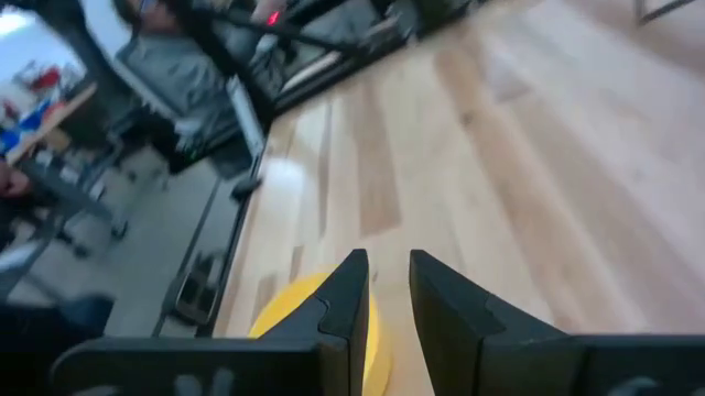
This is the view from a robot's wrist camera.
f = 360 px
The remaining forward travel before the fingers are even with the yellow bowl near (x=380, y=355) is 3.5 in.
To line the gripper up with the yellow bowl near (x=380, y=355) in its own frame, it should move 0.3 in right and 4.8 in down.
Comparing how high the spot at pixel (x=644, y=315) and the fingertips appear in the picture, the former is lower.
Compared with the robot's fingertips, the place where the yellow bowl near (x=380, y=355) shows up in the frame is lower.
